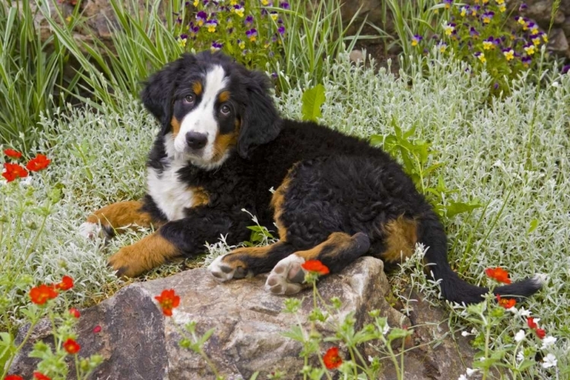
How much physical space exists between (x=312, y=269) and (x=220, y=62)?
1.83m

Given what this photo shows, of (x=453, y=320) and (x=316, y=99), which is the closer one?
(x=453, y=320)

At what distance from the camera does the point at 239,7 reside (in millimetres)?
5152

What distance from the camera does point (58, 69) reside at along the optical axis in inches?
217

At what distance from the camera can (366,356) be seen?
3.20 m

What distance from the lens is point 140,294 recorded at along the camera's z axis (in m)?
3.25

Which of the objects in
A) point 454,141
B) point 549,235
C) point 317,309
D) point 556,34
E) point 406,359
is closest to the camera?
point 317,309

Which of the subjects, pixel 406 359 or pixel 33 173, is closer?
pixel 406 359

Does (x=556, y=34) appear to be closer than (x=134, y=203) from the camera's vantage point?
No

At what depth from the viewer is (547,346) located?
279 centimetres

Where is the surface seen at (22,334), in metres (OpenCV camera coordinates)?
(-1.23, 0.68, 3.34)

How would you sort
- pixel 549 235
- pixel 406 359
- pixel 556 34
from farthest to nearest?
pixel 556 34, pixel 549 235, pixel 406 359

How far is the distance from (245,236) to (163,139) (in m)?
0.74

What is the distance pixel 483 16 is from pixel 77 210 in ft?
10.8

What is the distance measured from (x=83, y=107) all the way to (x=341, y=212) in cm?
271

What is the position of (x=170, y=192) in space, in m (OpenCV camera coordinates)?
(-0.63, 0.01, 3.94)

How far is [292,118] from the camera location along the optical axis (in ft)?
16.2

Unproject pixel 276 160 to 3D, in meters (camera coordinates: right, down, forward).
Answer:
(-0.05, -0.16, 3.83)

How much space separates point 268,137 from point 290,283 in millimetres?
946

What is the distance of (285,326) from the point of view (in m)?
3.06

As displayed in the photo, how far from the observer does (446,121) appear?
15.8 ft

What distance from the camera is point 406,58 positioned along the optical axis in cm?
573

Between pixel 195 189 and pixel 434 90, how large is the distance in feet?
7.37
